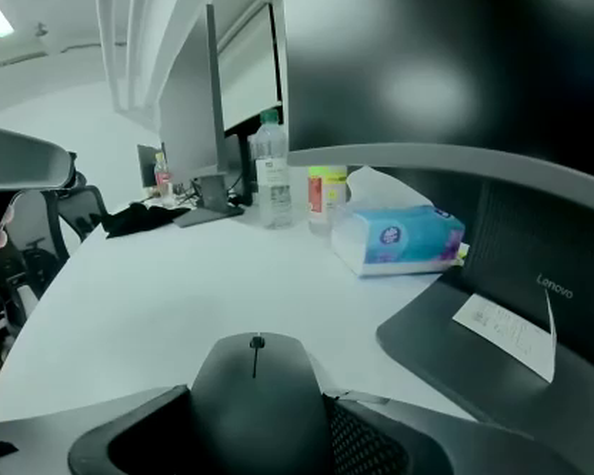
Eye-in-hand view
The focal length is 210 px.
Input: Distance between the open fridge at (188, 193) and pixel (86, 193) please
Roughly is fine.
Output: not in this picture
Input: I need to know which is nearer the camera, the tissue box at (397, 237) or pixel (426, 130).
Output: pixel (426, 130)
Input: Does this frame include the black computer mouse? Return a boolean.
Output: true
